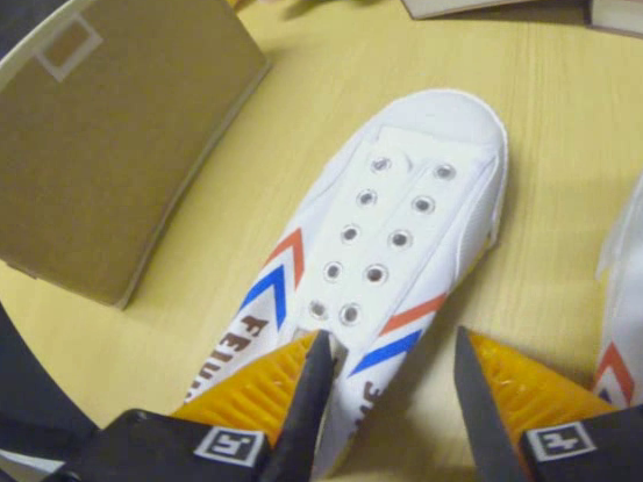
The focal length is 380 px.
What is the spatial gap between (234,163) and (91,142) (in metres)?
0.115

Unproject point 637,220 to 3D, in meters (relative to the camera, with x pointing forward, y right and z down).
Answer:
(0.109, 0.119, -0.005)

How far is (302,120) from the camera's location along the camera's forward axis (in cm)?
27.7

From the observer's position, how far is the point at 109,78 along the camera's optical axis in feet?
0.662

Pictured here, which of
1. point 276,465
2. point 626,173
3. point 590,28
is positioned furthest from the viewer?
point 590,28

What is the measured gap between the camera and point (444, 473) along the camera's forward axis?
143 mm

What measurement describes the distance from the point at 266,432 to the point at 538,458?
2.58 inches

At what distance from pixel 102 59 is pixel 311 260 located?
19.8 cm

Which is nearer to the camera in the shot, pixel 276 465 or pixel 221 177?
pixel 276 465

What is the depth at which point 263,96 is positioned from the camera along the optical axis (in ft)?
1.021

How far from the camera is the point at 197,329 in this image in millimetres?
235

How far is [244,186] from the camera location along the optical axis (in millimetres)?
271

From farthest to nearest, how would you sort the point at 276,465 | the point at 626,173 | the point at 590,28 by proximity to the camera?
1. the point at 590,28
2. the point at 626,173
3. the point at 276,465

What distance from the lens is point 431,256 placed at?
14.0 centimetres

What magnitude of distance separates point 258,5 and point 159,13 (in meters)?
0.276

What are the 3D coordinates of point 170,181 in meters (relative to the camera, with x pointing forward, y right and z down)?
(0.280, -0.120, -0.048)

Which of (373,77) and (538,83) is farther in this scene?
(373,77)

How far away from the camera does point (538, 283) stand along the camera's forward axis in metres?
0.164

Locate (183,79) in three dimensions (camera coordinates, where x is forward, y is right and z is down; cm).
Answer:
(25.4, -11.2, -13.4)

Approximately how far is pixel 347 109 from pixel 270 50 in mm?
156

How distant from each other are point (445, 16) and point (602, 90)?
16.0 centimetres

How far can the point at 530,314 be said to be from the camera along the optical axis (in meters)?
0.160
